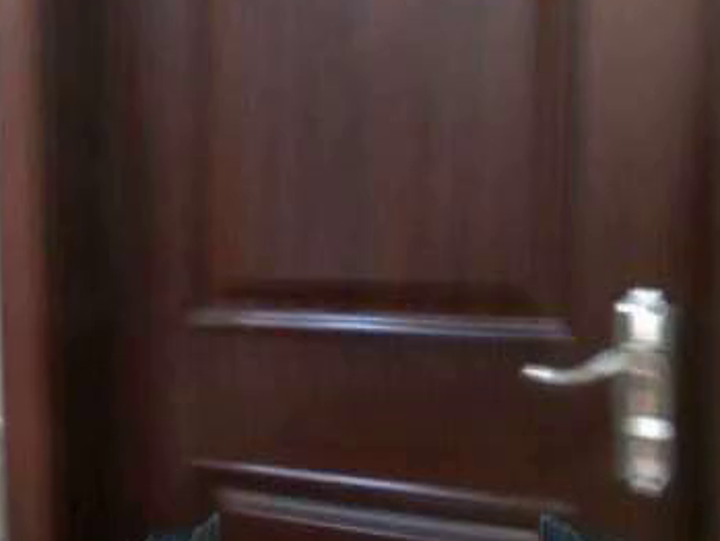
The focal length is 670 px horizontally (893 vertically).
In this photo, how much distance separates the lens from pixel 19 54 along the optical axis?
700mm

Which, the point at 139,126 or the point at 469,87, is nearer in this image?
the point at 469,87

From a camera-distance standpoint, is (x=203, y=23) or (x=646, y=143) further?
(x=203, y=23)

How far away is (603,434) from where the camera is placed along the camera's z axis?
615 millimetres

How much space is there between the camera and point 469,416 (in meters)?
0.66

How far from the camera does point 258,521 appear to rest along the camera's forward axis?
746 mm

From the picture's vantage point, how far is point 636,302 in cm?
60.1

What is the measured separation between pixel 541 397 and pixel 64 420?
522 mm

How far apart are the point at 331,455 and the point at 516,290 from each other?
235 millimetres

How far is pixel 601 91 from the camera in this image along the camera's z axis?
0.62 metres

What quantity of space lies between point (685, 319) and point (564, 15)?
9.14 inches

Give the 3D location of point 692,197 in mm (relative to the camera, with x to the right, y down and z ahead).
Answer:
(285, -47, 582)

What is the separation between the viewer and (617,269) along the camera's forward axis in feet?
2.01

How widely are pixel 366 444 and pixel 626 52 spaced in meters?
0.38

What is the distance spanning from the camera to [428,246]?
0.68m

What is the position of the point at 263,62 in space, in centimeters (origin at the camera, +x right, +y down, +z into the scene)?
(-10.5, -17.0, 74.2)

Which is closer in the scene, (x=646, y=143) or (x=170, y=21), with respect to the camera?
(x=646, y=143)

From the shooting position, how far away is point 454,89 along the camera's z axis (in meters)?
0.67

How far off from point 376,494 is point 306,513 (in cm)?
8.4

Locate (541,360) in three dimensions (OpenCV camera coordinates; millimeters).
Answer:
(173, 64, 637)

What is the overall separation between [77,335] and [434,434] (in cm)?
42.2
